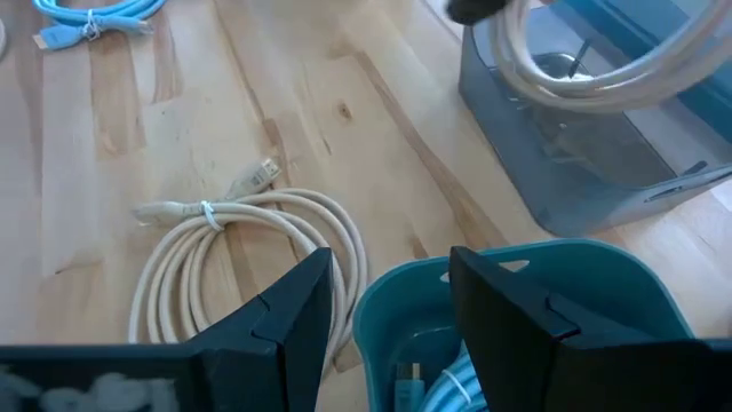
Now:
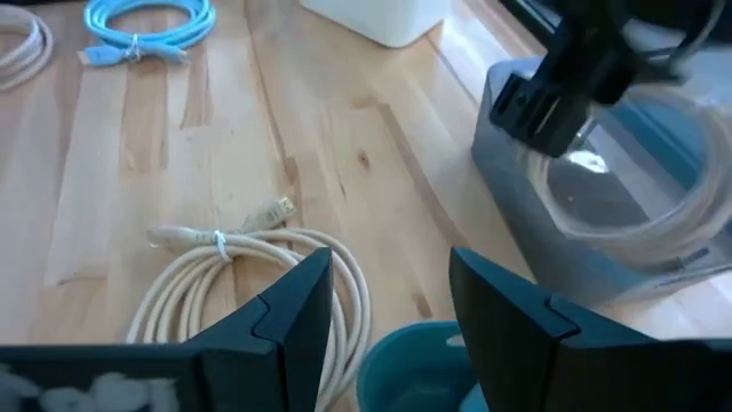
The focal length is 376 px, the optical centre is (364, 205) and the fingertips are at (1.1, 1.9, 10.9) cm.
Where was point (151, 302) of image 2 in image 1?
[149, 279]
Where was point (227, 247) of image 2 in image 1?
[215, 216]
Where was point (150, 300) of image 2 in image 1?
[147, 277]
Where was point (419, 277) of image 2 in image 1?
[413, 222]
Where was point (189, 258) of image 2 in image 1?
[180, 231]
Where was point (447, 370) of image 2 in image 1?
[446, 305]
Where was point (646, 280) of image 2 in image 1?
[641, 195]
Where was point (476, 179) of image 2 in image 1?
[463, 116]
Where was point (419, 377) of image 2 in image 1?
[418, 316]
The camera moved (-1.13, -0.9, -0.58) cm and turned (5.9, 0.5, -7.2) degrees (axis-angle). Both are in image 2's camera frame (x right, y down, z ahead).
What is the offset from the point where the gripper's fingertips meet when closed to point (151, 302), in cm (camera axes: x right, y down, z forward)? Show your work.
Same point in image 1: (149, 279)
Lens distortion: small
Without the rotation = (149, 279) rotated by (-5.9, -0.5, 7.2) degrees = (129, 292)
Shift in x = 129 - 151 = -22 px
Pixels from centre = 129 - 364 = -235 px
Depth = (focal length × move right - pixels from centre × move ahead) / shift = (376 × (-1.13) - (-235) × (-0.58)) / (-22) = (-424.88 - 136.3) / (-22) = -561.18 / (-22) = 25.5 cm
Right of the camera ≈ -14.6 cm
Down from the camera ≈ 6.6 cm
From the fingertips = (right, down, depth) - fingertips = (-14.6, 6.6, 25.5) - (1.1, 1.9, 10.9) = (-15.7, 4.7, 14.6) cm
If I closed now, would that point be between the fingertips? no
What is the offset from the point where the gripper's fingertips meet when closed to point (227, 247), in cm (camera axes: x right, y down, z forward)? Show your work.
Same point in image 1: (215, 216)
Lens distortion: small
Without the rotation = (215, 216) rotated by (-5.9, -0.5, 7.2) degrees = (208, 236)
Shift in x = 208 - 227 = -19 px
Pixels from centre = 208 - 364 = -156 px
Depth = (focal length × move right - pixels from centre × move ahead) / shift = (376 × (-1.13) - (-156) × (-0.58)) / (-19) = (-424.88 - 90.48) / (-19) = -515.36 / (-19) = 27.1 cm
Right of the camera = (x - centre x) × depth / focal length = (227 - 364) × 27.1 / 376 = -9.9 cm
Down from the camera = (y - centre y) × depth / focal length = (247 - 205) × 27.1 / 376 = 3.0 cm
From the fingertips = (right, down, depth) - fingertips = (-9.9, 3.0, 27.1) - (1.1, 1.9, 10.9) = (-11.0, 1.1, 16.2) cm
If I closed now, would that point be between the fingertips? no
